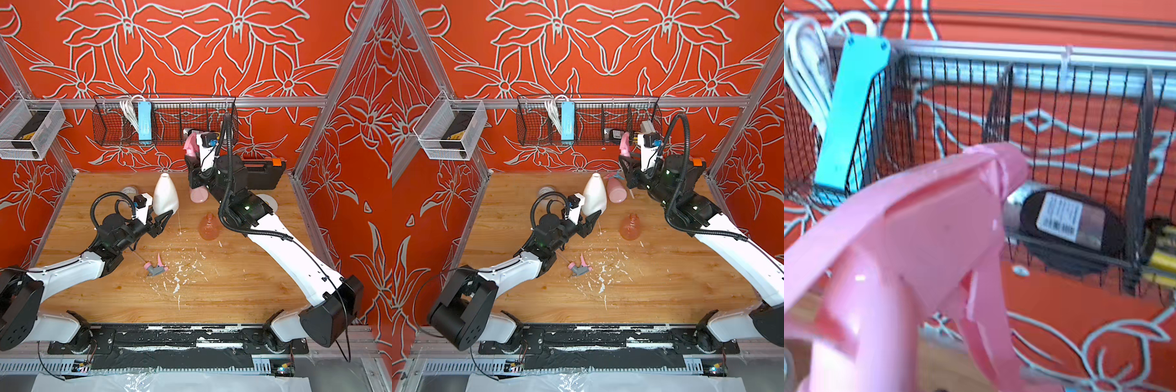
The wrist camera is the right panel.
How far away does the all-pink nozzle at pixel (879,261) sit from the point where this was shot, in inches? 3.3
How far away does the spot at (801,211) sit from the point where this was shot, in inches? 25.6
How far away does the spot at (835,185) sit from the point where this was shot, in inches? 15.5
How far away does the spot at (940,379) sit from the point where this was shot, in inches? 23.3
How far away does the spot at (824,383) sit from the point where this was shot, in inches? 3.1
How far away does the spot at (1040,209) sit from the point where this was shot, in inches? 15.7
